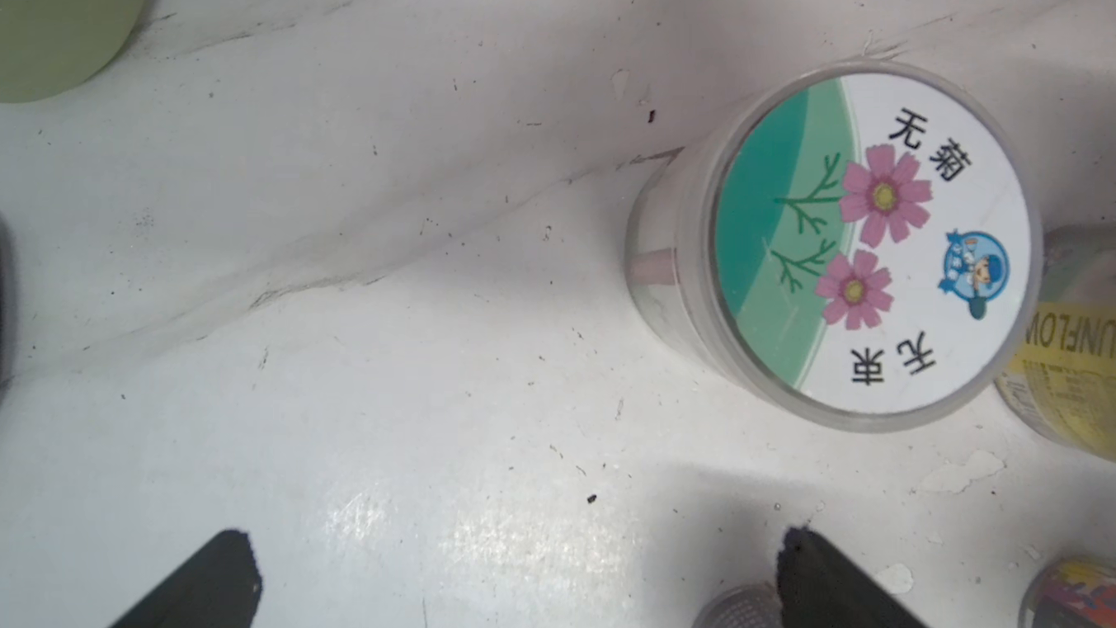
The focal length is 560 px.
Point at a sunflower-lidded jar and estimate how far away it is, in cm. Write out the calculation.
Position in the image: (836, 236)
Edge pixels: (744, 108), (948, 412)
Size in the image = sqrt((948 - 744)^2 + (412 - 108)^2) = 366 px
Physical size ≈ 8.2 cm
Distance from the camera = focal length * physical size / size in the image = 560 * 8.2 / 366 = 12.5 cm
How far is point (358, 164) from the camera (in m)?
0.214
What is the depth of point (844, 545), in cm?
21.5
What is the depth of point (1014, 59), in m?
0.222
